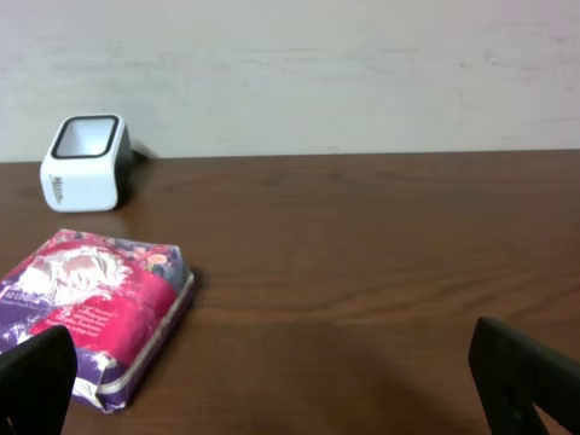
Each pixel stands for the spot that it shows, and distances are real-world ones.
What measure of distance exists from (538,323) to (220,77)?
1.527 ft

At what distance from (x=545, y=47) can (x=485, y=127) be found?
124 mm

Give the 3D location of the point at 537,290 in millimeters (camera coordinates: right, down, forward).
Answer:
(216, 64, 356)

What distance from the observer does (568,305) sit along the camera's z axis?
0.341m

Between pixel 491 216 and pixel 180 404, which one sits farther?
pixel 491 216

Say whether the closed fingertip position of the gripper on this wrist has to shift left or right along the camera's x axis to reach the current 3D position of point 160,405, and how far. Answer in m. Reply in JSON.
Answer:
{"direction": "left", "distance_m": 0.081}

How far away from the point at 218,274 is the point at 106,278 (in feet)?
0.388

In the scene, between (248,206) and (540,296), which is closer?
(540,296)

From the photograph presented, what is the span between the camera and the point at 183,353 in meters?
0.292

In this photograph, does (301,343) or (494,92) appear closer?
(301,343)

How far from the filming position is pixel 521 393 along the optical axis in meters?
0.082

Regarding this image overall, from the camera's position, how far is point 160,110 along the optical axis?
565 millimetres

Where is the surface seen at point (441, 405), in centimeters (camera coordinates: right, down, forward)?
(9.8, 12.2, 26.1)

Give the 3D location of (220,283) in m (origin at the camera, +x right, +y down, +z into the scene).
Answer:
(-0.065, 0.061, 0.359)

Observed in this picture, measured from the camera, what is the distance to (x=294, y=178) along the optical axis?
0.544 meters

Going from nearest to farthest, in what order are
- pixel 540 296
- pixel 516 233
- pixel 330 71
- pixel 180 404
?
pixel 180 404 → pixel 540 296 → pixel 516 233 → pixel 330 71

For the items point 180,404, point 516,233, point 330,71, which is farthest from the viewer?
point 330,71

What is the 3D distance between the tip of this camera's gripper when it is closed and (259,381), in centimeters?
19.6

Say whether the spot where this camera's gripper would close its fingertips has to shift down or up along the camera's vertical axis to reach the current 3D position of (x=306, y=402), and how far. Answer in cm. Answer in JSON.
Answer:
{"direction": "down", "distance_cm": 8.8}

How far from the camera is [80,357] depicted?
225mm

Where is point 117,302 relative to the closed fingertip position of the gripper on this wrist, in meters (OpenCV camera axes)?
(-0.109, 0.023, 0.160)

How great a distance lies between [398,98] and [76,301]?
0.498 metres

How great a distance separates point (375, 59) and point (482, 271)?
324 mm

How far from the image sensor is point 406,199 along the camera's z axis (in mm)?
495

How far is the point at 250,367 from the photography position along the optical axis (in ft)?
0.927

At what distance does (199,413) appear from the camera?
252 mm

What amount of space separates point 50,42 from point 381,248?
507 mm
